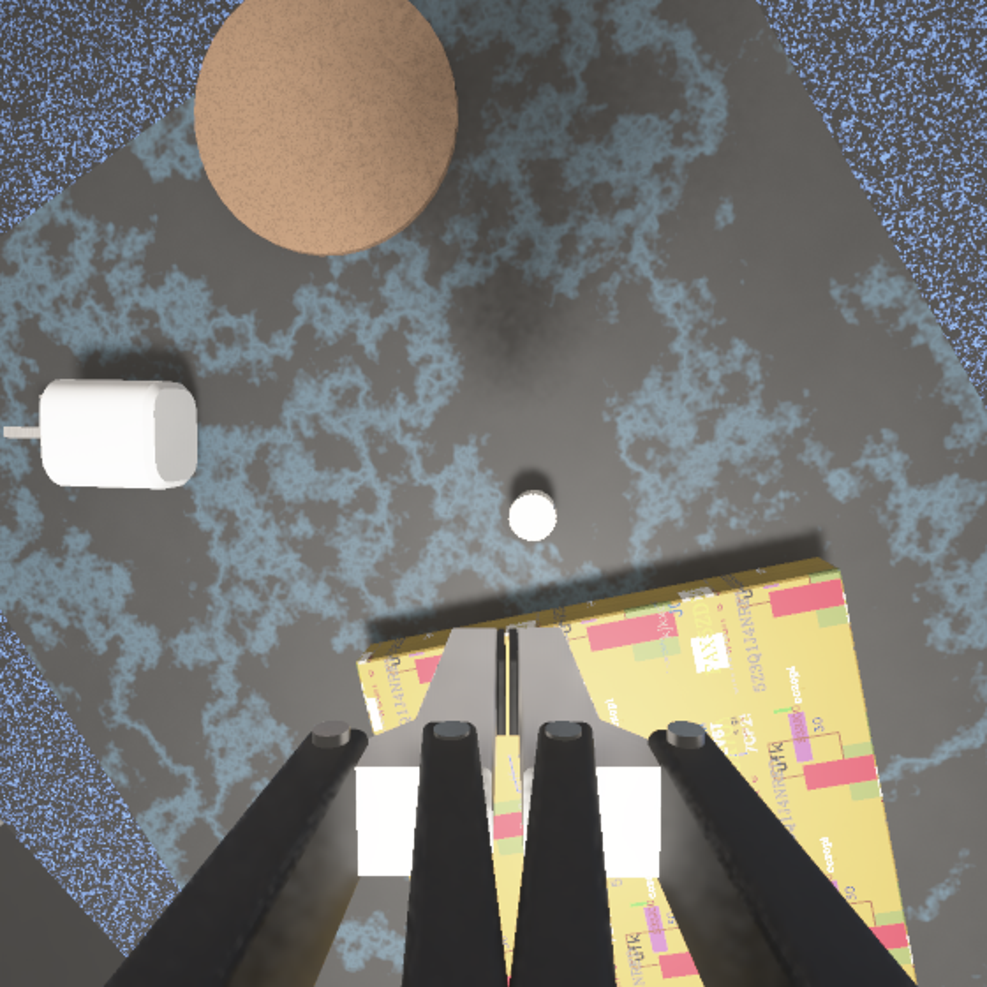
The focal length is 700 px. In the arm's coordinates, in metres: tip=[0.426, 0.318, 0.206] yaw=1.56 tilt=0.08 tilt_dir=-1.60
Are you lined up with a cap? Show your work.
Cap: at (533, 515)
Where the gripper would land: (532, 543)
Offset right in the picture ≈ 0.001 m
Offset up in the picture ≈ 0.014 m
Picture right, in the arm's axes = (cos(yaw), sin(yaw)) = (cos(1.56), sin(1.56)) = (0.011, 1.000)
Picture up, in the arm's axes = (-sin(yaw), cos(yaw)) = (-1.000, 0.011)
Move = offset right * picture right + offset up * picture up = 0.001 * (0.011, 1.000) + 0.014 * (-1.000, 0.011) = (-0.014, 0.001) m
Goal = tip + move = (0.426, 0.318) + (-0.014, 0.001) = (0.412, 0.319) m
Distance to move = sqrt((-0.014)^2 + 0.001^2) = 0.014 m
Lined up (within 0.02 m)? 0.014 < 0.02, so yes
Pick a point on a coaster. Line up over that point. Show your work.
Coaster: at (326, 120)
Where the gripper would land: (532, 543)
Offset right in the picture ≈ -0.075 m
Offset up in the picture ≈ 0.159 m
Picture right, in the arm's axes = (cos(yaw), sin(yaw)) = (cos(1.56), sin(1.56)) = (0.011, 1.000)
Picture up, in the arm's axes = (-sin(yaw), cos(yaw)) = (-1.000, 0.011)
Move = offset right * picture right + offset up * picture up = -0.075 * (0.011, 1.000) + 0.159 * (-1.000, 0.011) = (-0.160, -0.073) m
Goal = tip + move = (0.426, 0.318) + (-0.160, -0.073) = (0.266, 0.245) m
Distance to move = sqrt((-0.160)^2 + (-0.073)^2) = 0.176 m
Lined up already (within 0.02 m)? 0.176 >= 0.02, so no
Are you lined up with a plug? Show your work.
Plug: at (115, 432)
Where the gripper would land: (532, 543)
Offset right in the picture ≈ -0.145 m
Offset up in the picture ≈ 0.045 m
Picture right, in the arm's axes = (cos(yaw), sin(yaw)) = (cos(1.56), sin(1.56)) = (0.011, 1.000)
Picture up, in the arm's axes = (-sin(yaw), cos(yaw)) = (-1.000, 0.011)
Move = offset right * picture right + offset up * picture up = -0.145 * (0.011, 1.000) + 0.045 * (-1.000, 0.011) = (-0.047, -0.145) m
Goal = tip + move = (0.426, 0.318) + (-0.047, -0.145) = (0.379, 0.173) m
Distance to move = sqrt((-0.047)^2 + (-0.145)^2) = 0.152 m
Lined up (within 0.02 m)? 0.152 >= 0.02, so no
